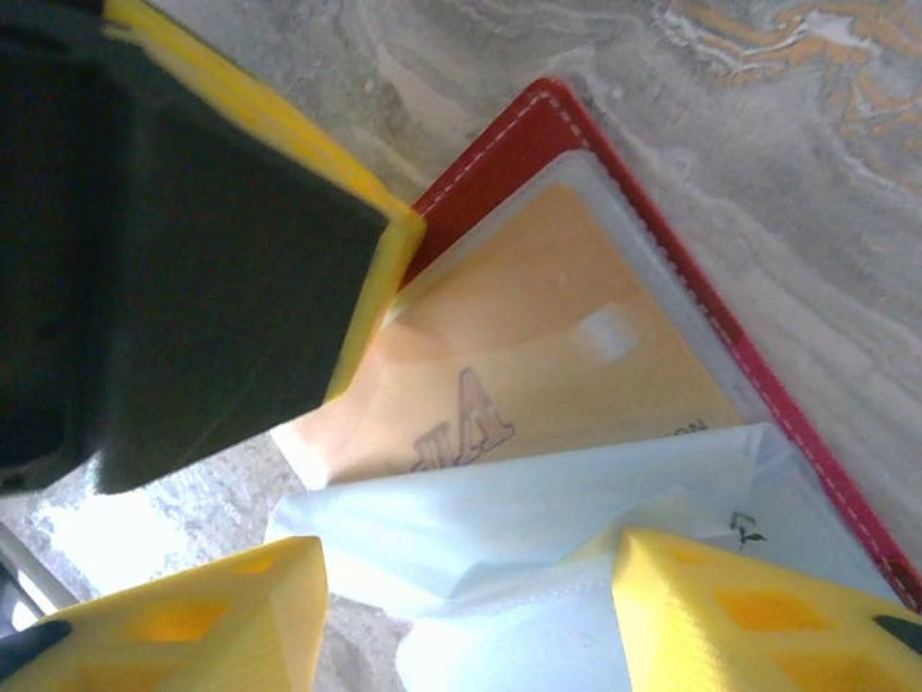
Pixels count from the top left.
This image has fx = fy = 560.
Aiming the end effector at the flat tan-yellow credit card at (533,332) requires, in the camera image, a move up.
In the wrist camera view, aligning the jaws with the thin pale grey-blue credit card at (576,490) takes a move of 2.1 cm right and 0.0 cm up.
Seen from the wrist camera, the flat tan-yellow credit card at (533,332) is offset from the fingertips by 1.3 cm right.
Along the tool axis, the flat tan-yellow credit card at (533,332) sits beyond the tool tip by 3.2 cm.
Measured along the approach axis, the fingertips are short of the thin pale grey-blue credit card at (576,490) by 1.7 cm.
